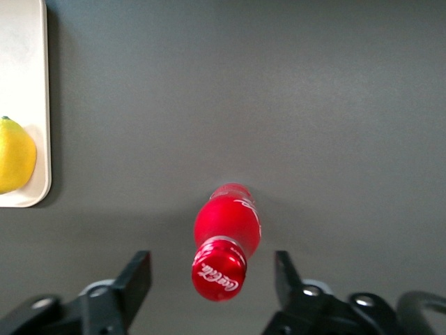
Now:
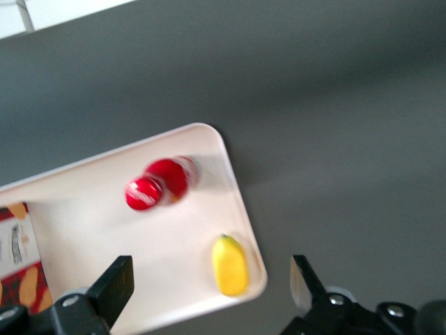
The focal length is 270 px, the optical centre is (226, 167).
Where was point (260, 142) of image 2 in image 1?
[94, 29]
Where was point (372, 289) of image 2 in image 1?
[176, 255]
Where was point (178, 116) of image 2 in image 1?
out of view
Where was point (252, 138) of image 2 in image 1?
[87, 21]
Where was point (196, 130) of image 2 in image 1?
out of view
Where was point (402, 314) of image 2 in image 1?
on the gripper
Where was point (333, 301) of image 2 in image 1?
on the gripper
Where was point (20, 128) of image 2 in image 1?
out of view
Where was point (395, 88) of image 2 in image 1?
[278, 13]
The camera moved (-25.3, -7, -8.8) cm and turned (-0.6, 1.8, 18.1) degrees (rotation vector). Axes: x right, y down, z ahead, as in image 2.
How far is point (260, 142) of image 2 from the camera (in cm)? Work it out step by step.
In image 1: (94, 29)
Lens distortion: small
Without the rotation = (94, 29) rotated by (0.6, -1.8, -18.1) degrees = (45, 73)
Disparity in x = 45 - 260 = -215 px
Pixels from centre = 45 - 226 = -181 px
Depth = (focal length * move right - pixels from centre * move ahead) / disparity = (270 * (-25.3) - (-181) * (-8.8)) / (-215) = (-6831 - 1592.8) / (-215) = -8423.8 / (-215) = 39.2 cm
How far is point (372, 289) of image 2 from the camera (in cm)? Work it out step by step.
In image 1: (176, 255)
Lens distortion: small
Without the rotation = (176, 255) rotated by (0.6, -1.8, -18.1) degrees = (197, 265)
Disparity in x = 197 - 372 = -175 px
Pixels from centre = 197 - 226 = -29 px
Depth = (focal length * move right - pixels from centre * move ahead) / disparity = (270 * (-25.3) - (-29) * (-8.8)) / (-175) = (-6831 - 255.2) / (-175) = -7086.2 / (-175) = 40.5 cm
